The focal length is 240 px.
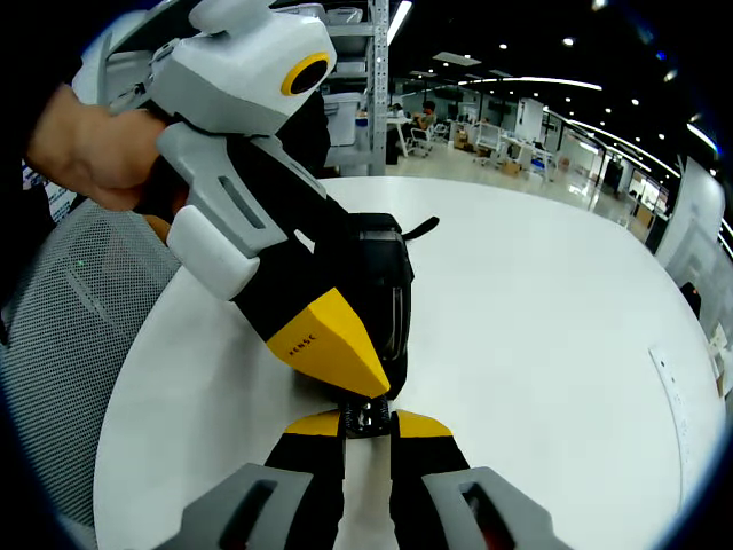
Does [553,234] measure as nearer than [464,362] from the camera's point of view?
No

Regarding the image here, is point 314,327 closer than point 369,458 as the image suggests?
Yes

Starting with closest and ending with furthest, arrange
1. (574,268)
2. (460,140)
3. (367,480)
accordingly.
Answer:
(367,480) → (574,268) → (460,140)

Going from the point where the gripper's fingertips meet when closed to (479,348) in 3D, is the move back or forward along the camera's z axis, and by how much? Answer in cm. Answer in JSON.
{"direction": "forward", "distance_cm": 3.7}

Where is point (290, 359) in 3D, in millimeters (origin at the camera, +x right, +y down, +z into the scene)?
(-28, 23, 79)

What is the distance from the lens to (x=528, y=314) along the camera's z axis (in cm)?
18.6

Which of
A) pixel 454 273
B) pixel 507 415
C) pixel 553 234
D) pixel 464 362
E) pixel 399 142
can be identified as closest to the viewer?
pixel 507 415

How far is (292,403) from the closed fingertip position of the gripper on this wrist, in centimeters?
5.2

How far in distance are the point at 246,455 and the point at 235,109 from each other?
17.3 centimetres

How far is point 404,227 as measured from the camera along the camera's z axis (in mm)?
290

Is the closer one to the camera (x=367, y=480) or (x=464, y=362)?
(x=367, y=480)

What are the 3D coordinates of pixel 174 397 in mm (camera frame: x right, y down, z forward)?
(-142, 76, 121)

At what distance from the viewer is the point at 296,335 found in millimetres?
75

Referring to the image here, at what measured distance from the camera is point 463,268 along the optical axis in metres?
0.231

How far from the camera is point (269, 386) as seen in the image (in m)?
0.139

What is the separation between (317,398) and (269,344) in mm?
75

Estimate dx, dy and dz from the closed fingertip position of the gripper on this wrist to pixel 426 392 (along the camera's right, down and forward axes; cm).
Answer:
(3.1, 0.1, 1.4)

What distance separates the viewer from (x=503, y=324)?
178 mm

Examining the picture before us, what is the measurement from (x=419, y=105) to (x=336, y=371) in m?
5.877

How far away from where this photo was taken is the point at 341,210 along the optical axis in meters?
0.165

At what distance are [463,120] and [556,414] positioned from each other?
594.3 cm

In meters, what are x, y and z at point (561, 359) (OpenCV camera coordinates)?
(0.159, 0.056, 0.150)

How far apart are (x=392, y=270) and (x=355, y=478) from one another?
0.355 feet

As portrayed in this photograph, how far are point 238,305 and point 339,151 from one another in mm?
992

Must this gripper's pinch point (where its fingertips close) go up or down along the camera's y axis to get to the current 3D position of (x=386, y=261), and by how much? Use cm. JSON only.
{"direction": "up", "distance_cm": 7.4}

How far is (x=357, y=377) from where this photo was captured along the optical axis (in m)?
0.087

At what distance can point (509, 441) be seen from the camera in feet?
0.362
